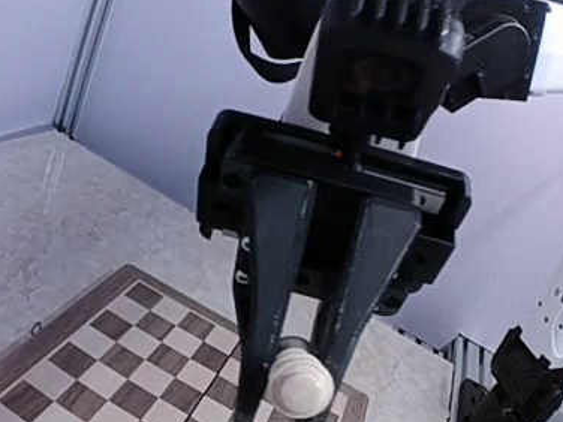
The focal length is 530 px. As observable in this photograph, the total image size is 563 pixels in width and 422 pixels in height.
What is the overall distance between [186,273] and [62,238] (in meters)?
0.151

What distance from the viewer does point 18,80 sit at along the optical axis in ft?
2.327

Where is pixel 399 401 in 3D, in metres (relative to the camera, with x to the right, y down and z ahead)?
(0.137, 0.215, 0.566)

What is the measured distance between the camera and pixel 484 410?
1.748ft

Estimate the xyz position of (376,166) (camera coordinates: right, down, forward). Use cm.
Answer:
(3.4, -1.6, 18.9)

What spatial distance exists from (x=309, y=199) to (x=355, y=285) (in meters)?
0.032

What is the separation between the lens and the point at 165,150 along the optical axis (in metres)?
0.835

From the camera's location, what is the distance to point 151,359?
433mm

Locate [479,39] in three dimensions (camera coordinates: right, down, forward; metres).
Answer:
(0.100, -0.083, 0.241)

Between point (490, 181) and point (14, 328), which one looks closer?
point (14, 328)

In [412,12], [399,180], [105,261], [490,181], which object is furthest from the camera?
[490,181]

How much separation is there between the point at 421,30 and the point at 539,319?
0.446 metres

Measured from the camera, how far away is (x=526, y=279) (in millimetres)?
708

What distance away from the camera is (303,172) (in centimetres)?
17.9

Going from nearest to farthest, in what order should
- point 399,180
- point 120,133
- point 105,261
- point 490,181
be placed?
point 399,180 → point 105,261 → point 490,181 → point 120,133

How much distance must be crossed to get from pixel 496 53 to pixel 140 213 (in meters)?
0.538

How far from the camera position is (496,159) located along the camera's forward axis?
2.222 ft

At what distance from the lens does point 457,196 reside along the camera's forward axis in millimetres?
192

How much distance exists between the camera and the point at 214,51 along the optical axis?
760mm

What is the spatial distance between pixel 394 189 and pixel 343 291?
0.139 feet

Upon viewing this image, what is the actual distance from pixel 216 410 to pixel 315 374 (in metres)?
0.304

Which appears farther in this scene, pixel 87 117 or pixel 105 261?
pixel 87 117

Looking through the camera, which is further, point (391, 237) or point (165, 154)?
point (165, 154)
